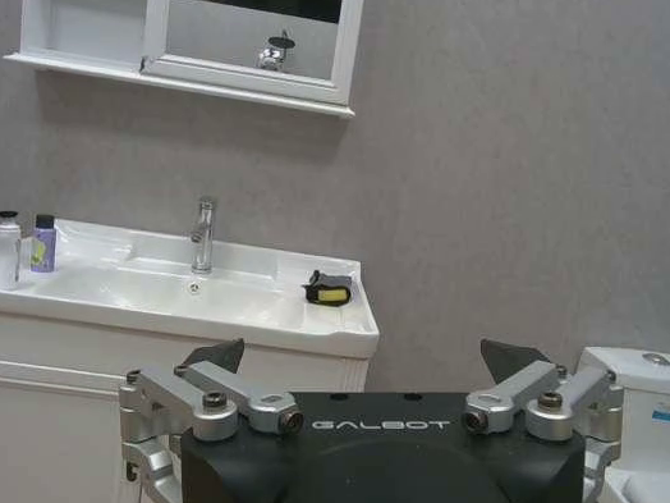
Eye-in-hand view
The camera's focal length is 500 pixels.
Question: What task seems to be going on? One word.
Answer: Cleaning

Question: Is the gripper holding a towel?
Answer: No, it isn't.

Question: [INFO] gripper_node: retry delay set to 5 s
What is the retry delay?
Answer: 5 s

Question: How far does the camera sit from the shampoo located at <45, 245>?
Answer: 1.06 meters

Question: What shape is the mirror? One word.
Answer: Rectangular

